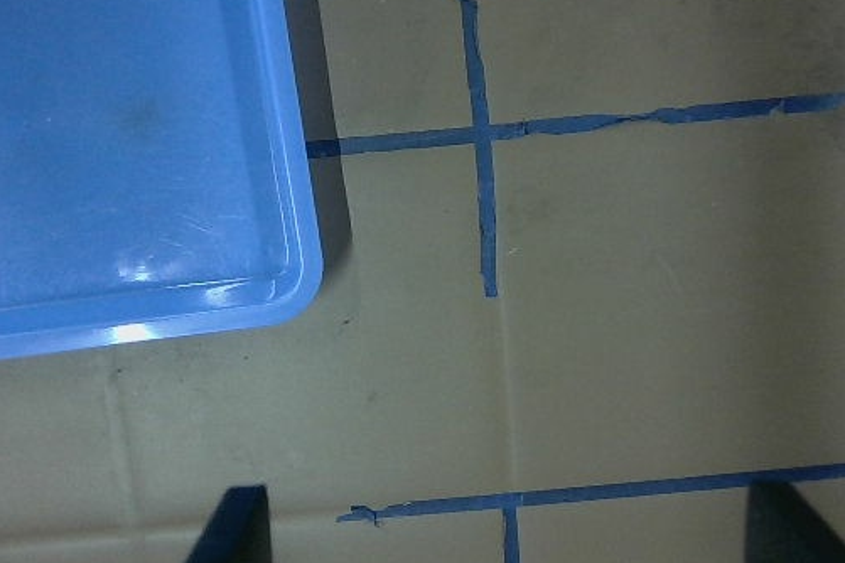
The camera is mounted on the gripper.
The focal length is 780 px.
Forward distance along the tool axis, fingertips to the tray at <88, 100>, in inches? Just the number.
12.4
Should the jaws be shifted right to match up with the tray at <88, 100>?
nope
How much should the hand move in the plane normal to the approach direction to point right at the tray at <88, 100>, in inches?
8.8 left and 3.7 up
